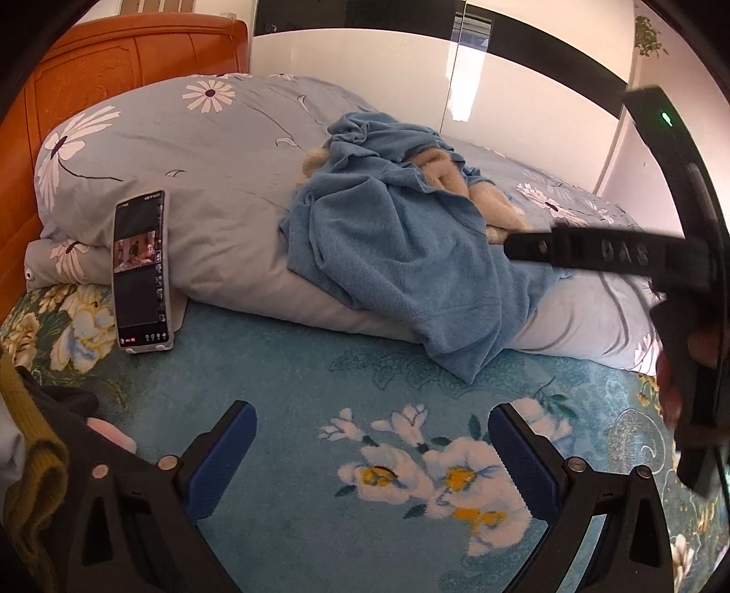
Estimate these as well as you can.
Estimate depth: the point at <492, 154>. roughly 85.2 cm
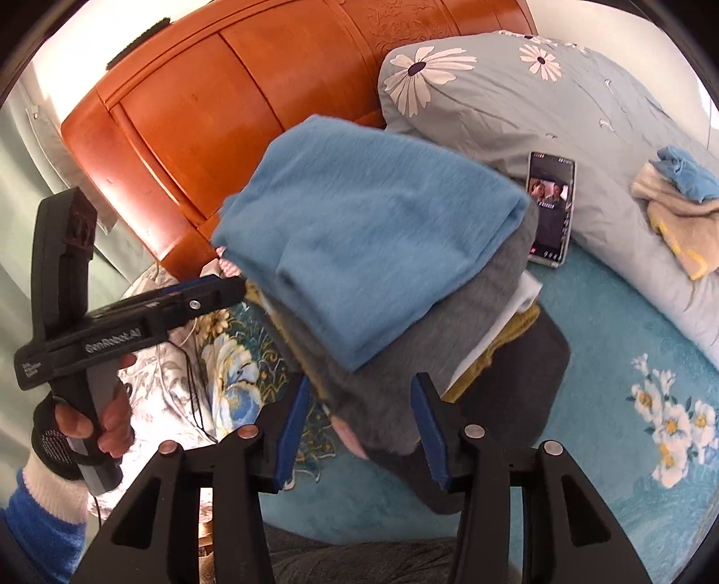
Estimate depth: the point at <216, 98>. roughly 38.9 cm
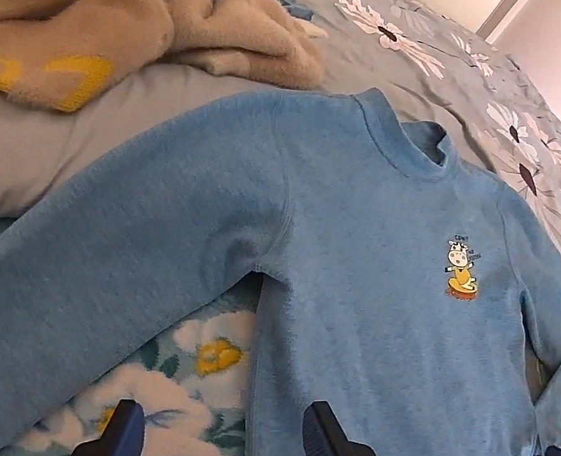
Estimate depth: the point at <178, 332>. roughly 21.2 cm
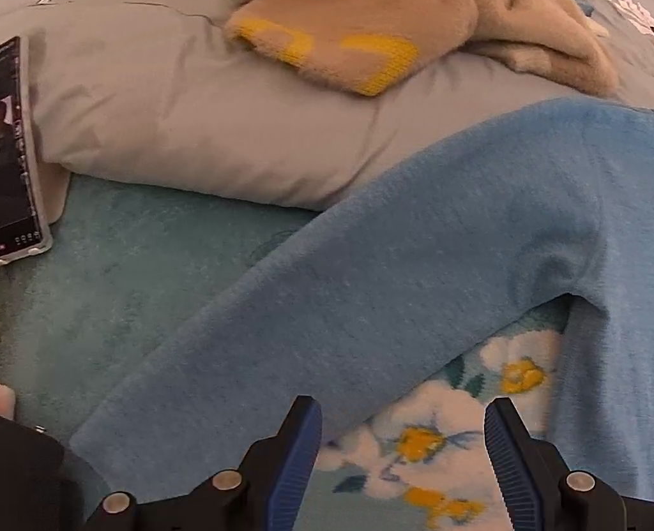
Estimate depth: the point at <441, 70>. roughly 22.8 cm
